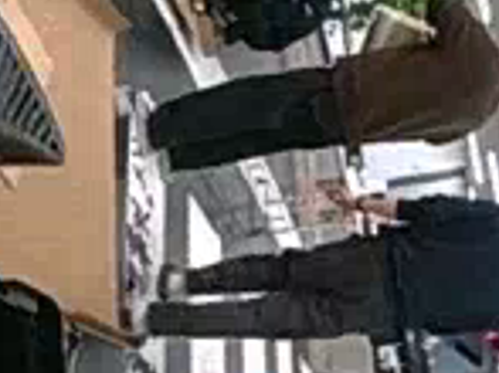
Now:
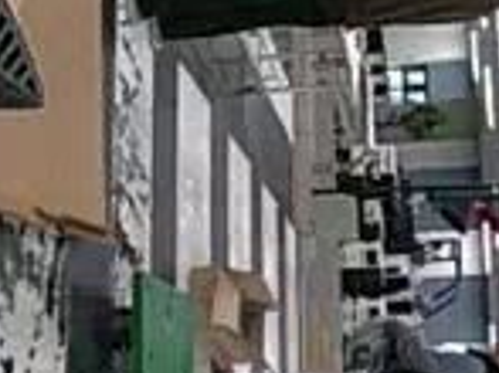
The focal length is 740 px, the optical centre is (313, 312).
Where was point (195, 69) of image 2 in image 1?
[205, 203]
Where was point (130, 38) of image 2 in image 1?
[142, 168]
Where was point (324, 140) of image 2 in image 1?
hidden
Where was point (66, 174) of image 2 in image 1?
[78, 274]
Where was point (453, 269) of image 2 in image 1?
out of view
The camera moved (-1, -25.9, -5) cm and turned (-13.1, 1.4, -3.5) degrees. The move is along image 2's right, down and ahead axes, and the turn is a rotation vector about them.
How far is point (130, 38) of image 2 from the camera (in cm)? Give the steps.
In image 1: (142, 168)
Lens distortion: small
Without the rotation = (142, 168) rotated by (13.1, -1.4, 3.5) degrees = (124, -33)
Parallax in y = -33 - 38 = -71 px
Pixels from centre = -33 - 312 = -345 px
Depth = (focal length * move down - pixels from centre * move ahead) / parallax = (740 * (-25.9) - (-345) * (-5)) / (-71) = (-19166 - 1725) / (-71) = -20891 / (-71) = 294.2 cm
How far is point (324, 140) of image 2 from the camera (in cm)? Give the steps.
In image 1: hidden, so can't triangulate
Estimated depth ~ 774.9 cm
